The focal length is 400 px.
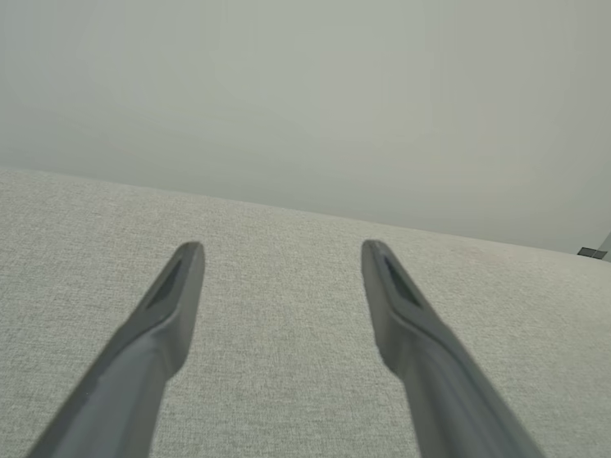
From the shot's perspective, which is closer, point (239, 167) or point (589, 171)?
point (239, 167)

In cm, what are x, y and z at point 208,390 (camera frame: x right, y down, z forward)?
(-5.6, 9.3, 22.8)

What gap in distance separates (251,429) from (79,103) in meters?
0.574

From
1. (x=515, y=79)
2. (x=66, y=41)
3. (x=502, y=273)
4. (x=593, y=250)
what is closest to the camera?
(x=502, y=273)

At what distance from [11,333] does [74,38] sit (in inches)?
19.15

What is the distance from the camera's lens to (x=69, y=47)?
0.542 m

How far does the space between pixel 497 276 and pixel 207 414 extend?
359mm

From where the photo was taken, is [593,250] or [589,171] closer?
[589,171]

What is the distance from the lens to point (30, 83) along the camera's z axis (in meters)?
0.563

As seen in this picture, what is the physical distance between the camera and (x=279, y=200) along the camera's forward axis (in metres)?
0.709

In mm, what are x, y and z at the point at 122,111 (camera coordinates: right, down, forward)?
(-283, -185, 599)

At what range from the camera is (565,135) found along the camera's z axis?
699 millimetres

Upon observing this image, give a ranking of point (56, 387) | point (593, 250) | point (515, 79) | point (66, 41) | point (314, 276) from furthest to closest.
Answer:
point (593, 250), point (515, 79), point (66, 41), point (314, 276), point (56, 387)

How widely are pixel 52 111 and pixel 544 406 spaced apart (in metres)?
0.707

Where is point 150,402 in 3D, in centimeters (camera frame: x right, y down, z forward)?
(-2.8, 3.1, 7.0)

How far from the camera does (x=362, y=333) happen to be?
30.4 cm

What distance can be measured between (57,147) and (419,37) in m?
0.586

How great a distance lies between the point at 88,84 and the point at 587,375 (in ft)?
2.268

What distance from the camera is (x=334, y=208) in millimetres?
730

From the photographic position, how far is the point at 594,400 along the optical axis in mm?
319

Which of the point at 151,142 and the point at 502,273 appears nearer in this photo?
the point at 502,273

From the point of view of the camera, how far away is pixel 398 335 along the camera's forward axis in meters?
0.081

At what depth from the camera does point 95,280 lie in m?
0.272
